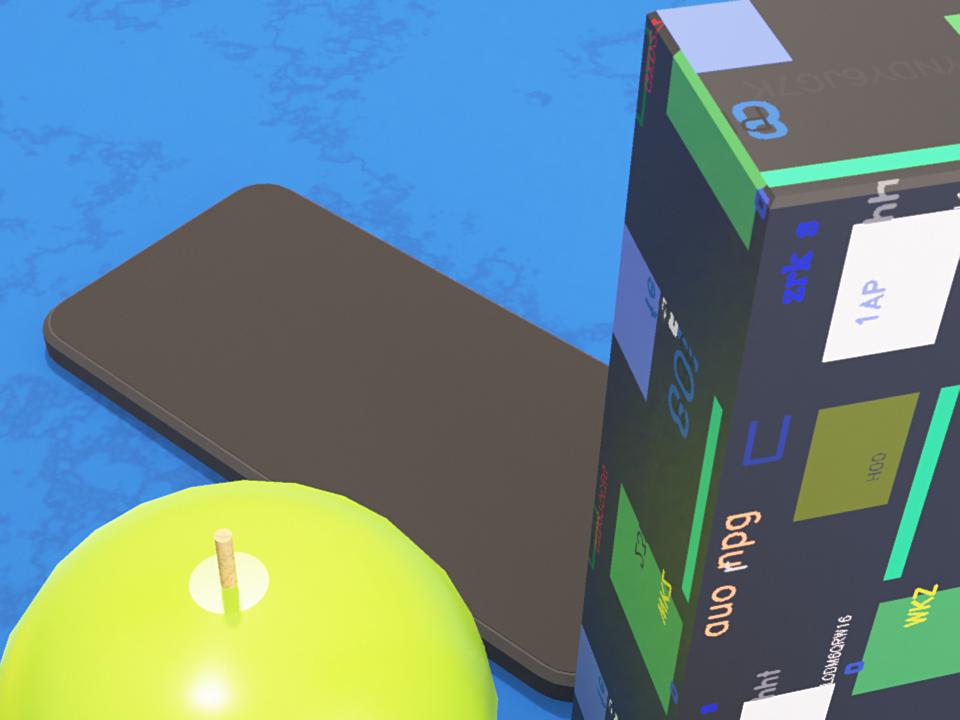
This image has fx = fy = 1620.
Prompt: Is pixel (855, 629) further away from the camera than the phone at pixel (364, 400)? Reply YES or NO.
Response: NO

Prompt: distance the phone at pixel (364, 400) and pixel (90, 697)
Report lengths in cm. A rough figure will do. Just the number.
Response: 14

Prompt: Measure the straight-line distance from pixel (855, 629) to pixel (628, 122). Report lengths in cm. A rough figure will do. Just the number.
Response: 25

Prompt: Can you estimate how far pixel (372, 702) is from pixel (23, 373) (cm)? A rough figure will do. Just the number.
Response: 17

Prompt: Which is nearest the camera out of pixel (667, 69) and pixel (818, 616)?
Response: pixel (667, 69)

